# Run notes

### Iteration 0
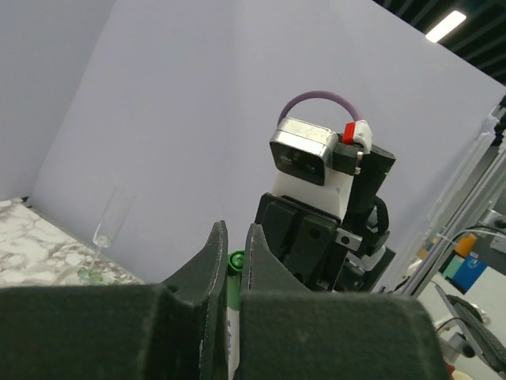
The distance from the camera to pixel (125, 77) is 0.845m.
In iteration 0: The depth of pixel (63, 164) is 0.902m.

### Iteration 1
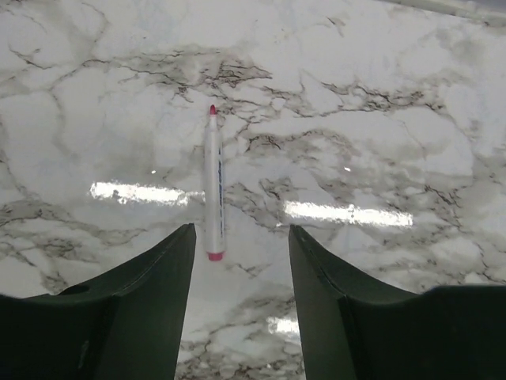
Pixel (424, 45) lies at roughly 0.245m from the camera.
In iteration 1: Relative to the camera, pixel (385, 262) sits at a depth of 0.246m.
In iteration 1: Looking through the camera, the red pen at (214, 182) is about 0.224m away.
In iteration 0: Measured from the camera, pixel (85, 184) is 0.900m away.
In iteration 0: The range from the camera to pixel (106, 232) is 0.675m.
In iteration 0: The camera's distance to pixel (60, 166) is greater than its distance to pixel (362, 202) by 0.624m.
